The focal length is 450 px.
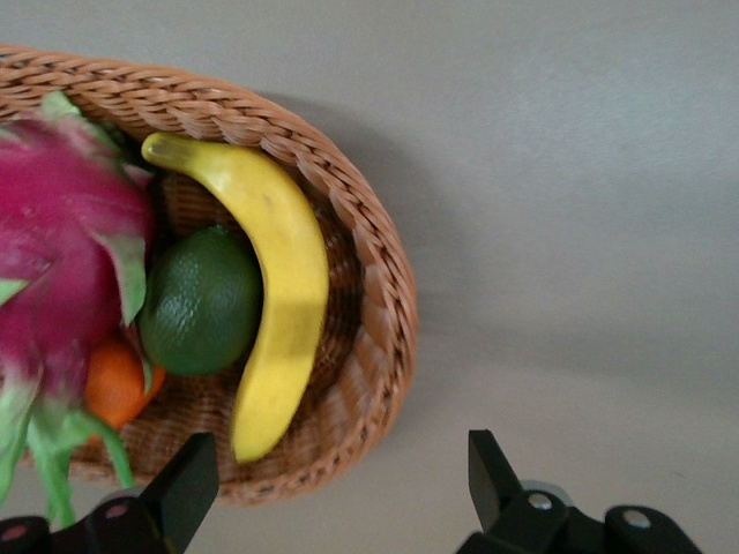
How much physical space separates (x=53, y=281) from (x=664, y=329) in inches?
13.62

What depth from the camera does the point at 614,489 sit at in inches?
12.49

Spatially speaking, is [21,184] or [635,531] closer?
[635,531]

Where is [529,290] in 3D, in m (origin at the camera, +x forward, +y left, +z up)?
(0.284, -0.100, -0.007)

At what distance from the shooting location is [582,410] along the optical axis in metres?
0.303

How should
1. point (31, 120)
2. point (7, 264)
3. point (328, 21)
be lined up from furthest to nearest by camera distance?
1. point (328, 21)
2. point (31, 120)
3. point (7, 264)

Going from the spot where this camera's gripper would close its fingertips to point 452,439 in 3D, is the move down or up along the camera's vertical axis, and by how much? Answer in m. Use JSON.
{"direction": "down", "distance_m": 0.055}

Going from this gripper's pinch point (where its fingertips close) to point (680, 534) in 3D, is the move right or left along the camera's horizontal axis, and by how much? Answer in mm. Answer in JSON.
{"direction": "right", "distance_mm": 75}

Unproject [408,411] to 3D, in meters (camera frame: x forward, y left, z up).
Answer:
(0.317, -0.025, -0.094)

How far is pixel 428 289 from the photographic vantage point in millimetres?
290

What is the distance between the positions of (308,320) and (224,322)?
0.046 metres

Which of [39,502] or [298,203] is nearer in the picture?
[298,203]

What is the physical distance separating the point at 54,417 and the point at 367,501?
0.222 meters

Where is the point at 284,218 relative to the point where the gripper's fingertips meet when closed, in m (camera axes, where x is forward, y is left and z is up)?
(0.051, 0.031, 0.089)

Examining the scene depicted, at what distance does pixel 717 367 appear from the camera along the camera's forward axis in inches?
11.21

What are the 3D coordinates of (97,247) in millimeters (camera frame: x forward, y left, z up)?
(218, 135, 15)

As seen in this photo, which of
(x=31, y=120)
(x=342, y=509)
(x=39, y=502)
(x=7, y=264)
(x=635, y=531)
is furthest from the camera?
(x=39, y=502)

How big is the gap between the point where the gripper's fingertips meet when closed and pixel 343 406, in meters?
0.094

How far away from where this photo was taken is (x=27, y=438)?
0.218 meters

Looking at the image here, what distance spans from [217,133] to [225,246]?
6.0 cm

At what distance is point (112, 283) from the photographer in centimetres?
22.6

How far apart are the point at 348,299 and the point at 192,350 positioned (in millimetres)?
92

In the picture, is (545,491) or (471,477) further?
(471,477)

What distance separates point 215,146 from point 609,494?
13.64 inches

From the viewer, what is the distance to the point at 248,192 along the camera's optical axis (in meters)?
0.212

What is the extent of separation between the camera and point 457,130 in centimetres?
26.2

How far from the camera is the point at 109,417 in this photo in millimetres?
255
